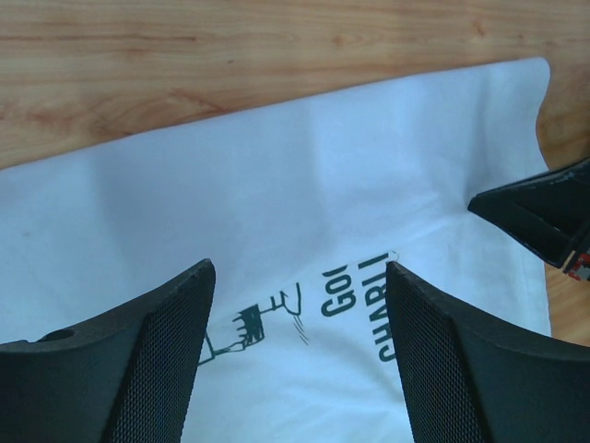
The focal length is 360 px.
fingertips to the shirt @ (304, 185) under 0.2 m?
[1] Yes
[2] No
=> [1]
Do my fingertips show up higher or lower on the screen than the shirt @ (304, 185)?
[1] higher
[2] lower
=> [2]
